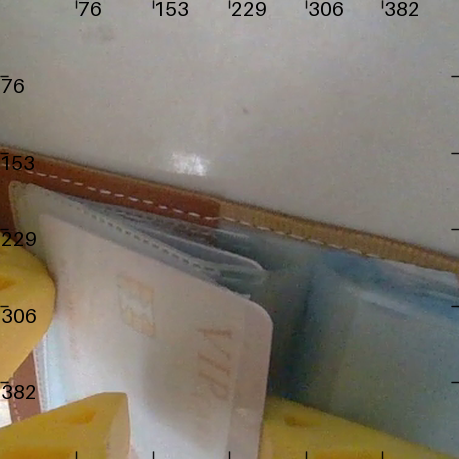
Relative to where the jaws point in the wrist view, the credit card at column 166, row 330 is 2.1 cm up.
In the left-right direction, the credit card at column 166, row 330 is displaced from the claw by 0.4 cm left.
